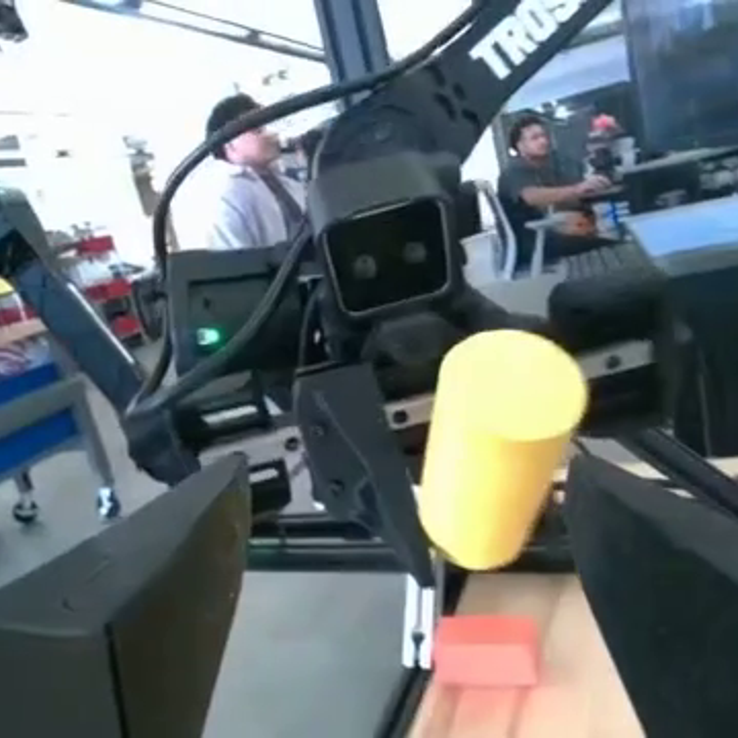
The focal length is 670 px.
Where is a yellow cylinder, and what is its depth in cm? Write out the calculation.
Position in the image: (511, 386)
Endpoints: (430, 422), (551, 473)
Span in pixels = √((551 - 430)² + (473 - 422)²) = 131 px
Actual span ≈ 2.6 cm
Depth = focal length × actual span / span in pixels = 670 × 2.6 / 131 = 13.3 cm
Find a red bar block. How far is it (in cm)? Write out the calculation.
Position in the image: (488, 644)
Endpoints: (433, 650), (540, 650)
Span in pixels = 540 - 433 = 107 px
Actual span ≈ 6.5 cm
Depth = focal length × actual span / span in pixels = 670 × 6.5 / 107 = 40.7 cm
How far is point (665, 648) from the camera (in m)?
0.078
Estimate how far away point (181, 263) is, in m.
0.314
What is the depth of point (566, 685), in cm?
39.3
